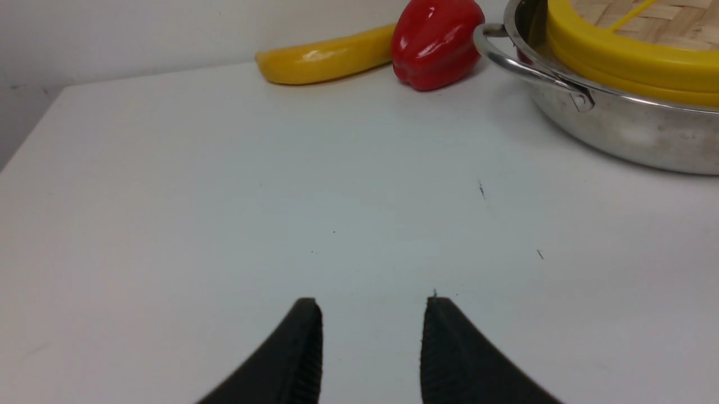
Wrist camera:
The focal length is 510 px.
less depth (point (68, 192) vs point (18, 376)):
Point (18, 376)
depth of point (260, 357):
8.7 centimetres
depth at point (427, 242):
32.7 centimetres
distance camera to point (90, 40):
51.8 centimetres
more distant: point (400, 224) or point (130, 114):
Point (130, 114)
point (18, 376) / point (400, 224) distance:
23.7 centimetres
dist point (90, 40) to point (130, 114):
10.1 centimetres
